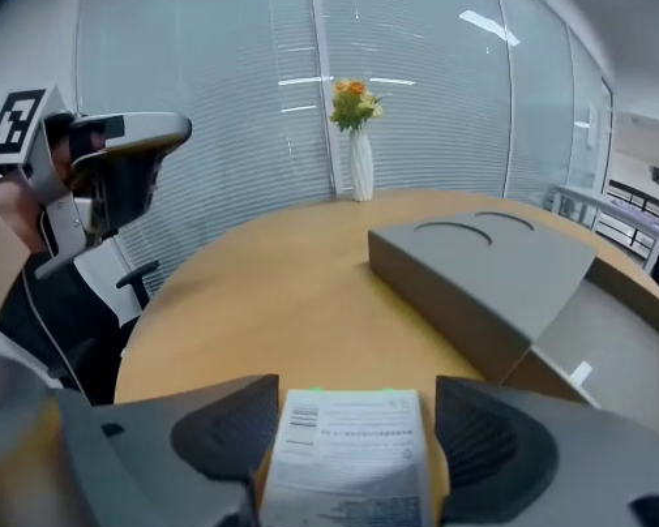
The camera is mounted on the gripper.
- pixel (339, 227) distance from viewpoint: 15 inches
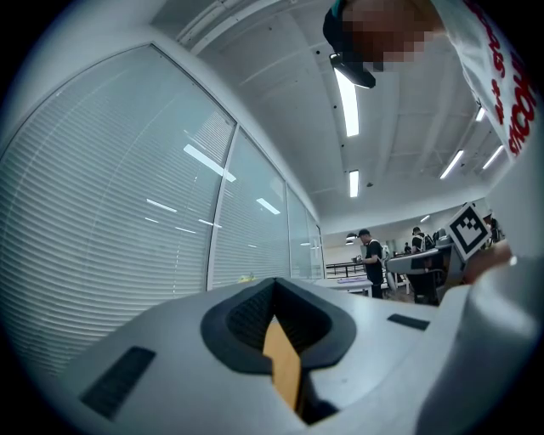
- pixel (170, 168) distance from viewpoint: 20 inches
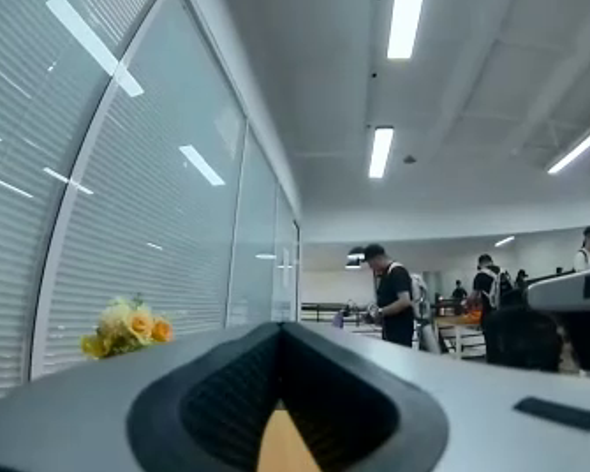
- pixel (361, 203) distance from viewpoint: 172 inches
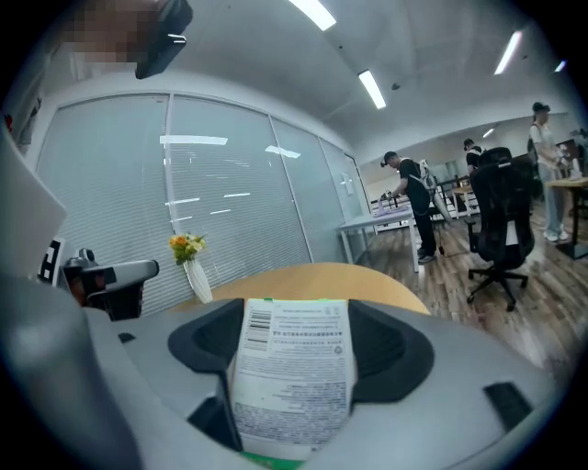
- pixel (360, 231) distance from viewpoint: 95 inches
